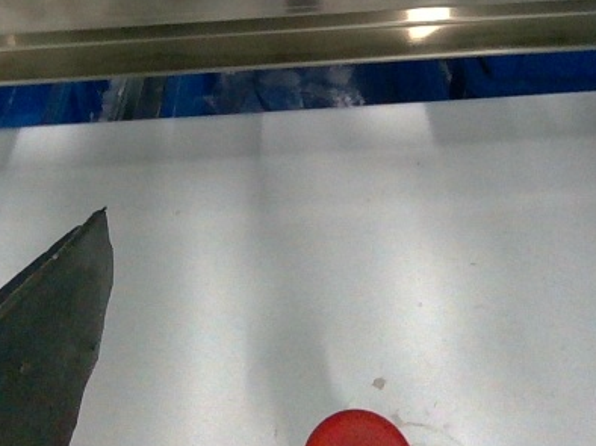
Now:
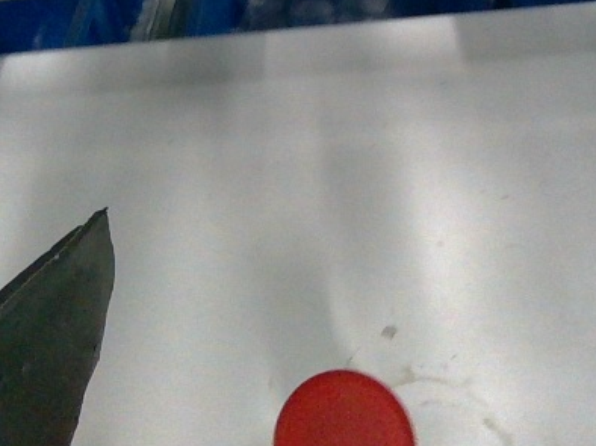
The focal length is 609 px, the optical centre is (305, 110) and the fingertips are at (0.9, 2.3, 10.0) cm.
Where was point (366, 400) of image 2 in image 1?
[377, 435]
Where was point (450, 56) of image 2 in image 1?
[422, 139]
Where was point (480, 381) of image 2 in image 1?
[457, 425]
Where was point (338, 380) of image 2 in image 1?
[350, 417]
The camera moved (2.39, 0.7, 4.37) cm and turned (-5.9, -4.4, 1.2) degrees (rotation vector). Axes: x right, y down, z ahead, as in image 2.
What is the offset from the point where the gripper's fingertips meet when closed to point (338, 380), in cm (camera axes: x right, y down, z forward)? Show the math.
Same point in image 1: (350, 417)
Lens distortion: small
With the camera's turn undone = (350, 417) rotated by (5.9, 4.4, -1.2) degrees = (400, 343)
Disparity in x = 400 - 338 = 62 px
Pixels from centre = 400 - 305 = 95 px
Depth = (focal length * move right - pixels from centre * move ahead) / disparity = (609 * 2.39 - 95 * 4.37) / 62 = (1455.51 - 415.15) / 62 = 1040.36 / 62 = 16.8 cm
Right of the camera = (x - centre x) * depth / focal length = (338 - 305) * 16.8 / 609 = 0.9 cm
Down from the camera = (y - centre y) * depth / focal length = (380 - 110) * 16.8 / 609 = 7.4 cm
Offset = (right, down, depth) - fingertips = (0.9, 7.4, 16.8) - (0.9, 2.3, 10.0) = (0.0, 5.1, 6.8) cm
Would closing now pinch that exact spot? no
